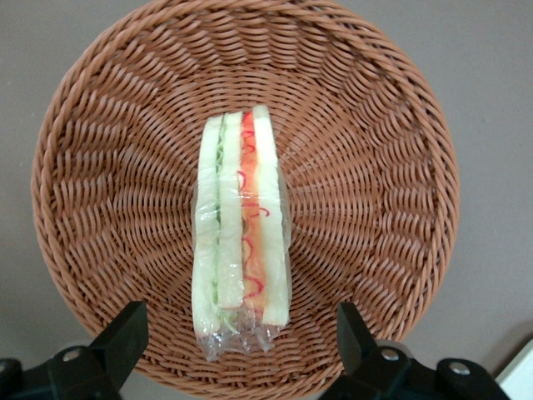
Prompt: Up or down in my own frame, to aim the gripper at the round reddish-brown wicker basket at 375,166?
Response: up

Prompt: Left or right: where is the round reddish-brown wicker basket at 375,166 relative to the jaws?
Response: right

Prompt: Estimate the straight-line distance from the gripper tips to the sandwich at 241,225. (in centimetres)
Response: 4.3 cm

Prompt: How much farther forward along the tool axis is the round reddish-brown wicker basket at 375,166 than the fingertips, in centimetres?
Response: 10.4 cm

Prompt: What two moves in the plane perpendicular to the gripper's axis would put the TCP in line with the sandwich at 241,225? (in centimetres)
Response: 0.2 cm to the left / 3.8 cm up

